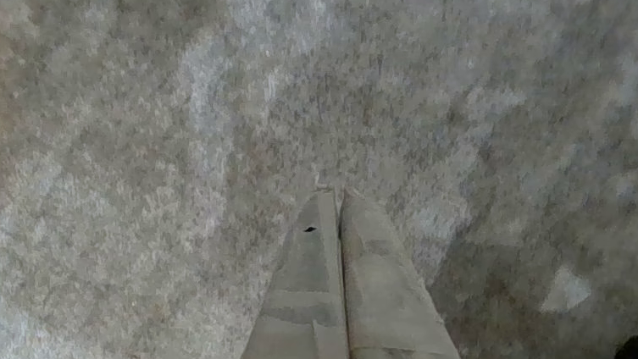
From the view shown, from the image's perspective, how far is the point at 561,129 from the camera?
1.706 feet

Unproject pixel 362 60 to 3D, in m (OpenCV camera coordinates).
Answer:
(0.037, -0.105, 0.510)

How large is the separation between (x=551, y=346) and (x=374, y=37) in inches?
13.37

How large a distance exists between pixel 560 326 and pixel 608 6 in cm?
29.4

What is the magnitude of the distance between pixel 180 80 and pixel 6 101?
163 mm

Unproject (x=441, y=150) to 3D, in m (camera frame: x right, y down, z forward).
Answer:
(0.110, -0.025, 0.517)

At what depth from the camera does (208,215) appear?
0.512 meters

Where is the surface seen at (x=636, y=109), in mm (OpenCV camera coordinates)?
(284, -61, 521)

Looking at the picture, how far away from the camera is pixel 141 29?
0.500 metres

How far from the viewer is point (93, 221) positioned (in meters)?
0.508

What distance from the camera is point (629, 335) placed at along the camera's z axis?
537 mm

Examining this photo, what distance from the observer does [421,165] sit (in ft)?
1.698

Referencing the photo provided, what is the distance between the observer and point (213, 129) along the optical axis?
0.508 m

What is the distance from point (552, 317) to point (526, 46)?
0.837 ft

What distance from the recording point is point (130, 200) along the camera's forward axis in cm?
50.8

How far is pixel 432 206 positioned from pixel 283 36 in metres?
0.206

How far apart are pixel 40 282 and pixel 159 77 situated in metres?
0.229

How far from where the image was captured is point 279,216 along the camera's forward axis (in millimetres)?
515
